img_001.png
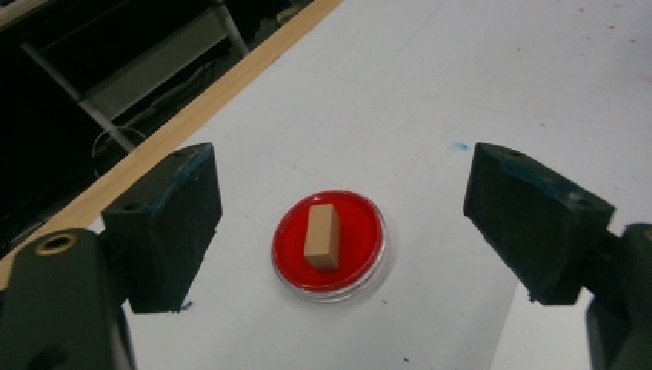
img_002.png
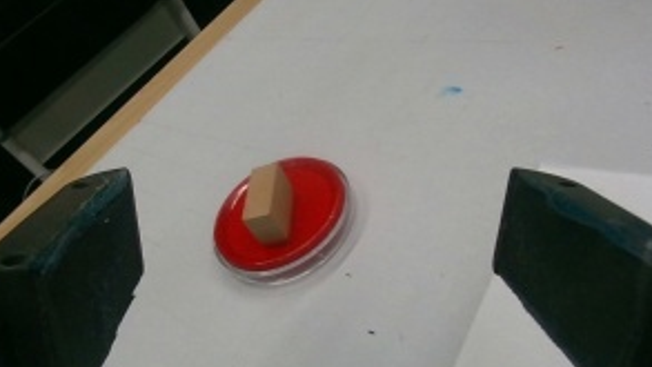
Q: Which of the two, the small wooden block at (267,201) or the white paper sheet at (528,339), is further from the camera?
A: small wooden block
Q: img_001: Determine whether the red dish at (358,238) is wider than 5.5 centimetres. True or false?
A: True
